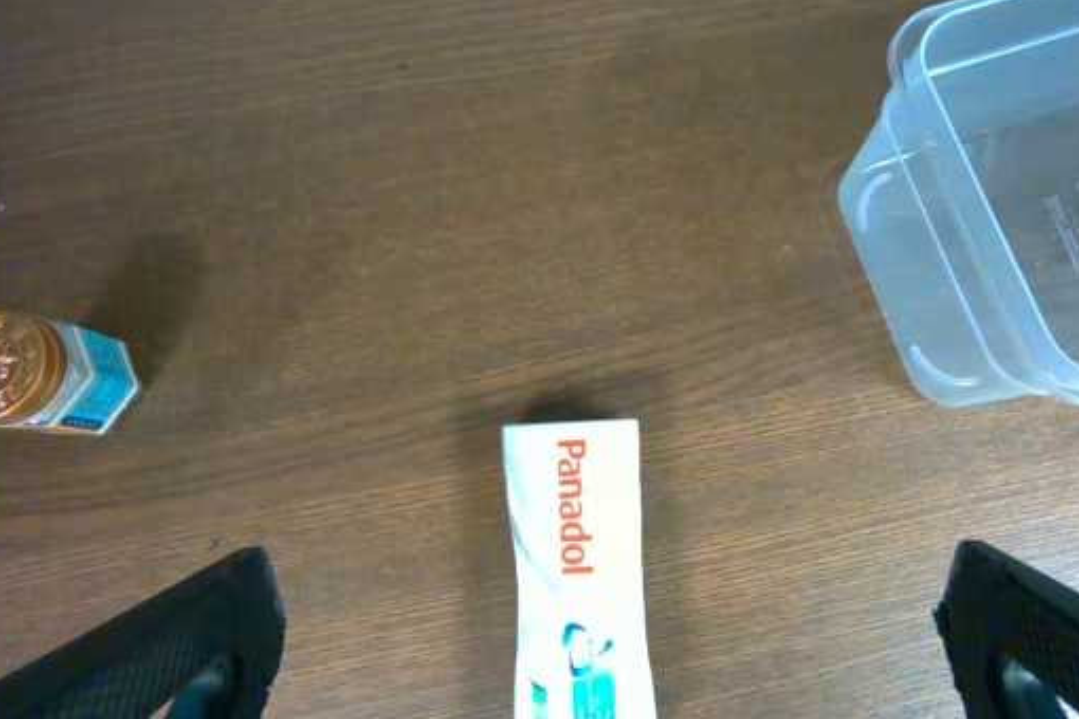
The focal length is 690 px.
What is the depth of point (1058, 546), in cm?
27.3
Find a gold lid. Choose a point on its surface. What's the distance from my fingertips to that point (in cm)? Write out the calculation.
Where the fingertips would meet: pixel (611, 583), depth ≈ 9.5 cm
Gold lid: pixel (3, 352), depth ≈ 23.1 cm
Ahead = object depth − fingertip depth = 23.1 − 9.5 = 13.6 cm
Right of the fingertips ≈ -20.8 cm
Down from the fingertips ≈ -3.0 cm
Total distance = √(ahead² + right² + down²) = √(13.6² + (-20.8)² + (-3.0)²) = 25.0 cm
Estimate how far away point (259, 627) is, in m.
0.09
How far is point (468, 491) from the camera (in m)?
0.27
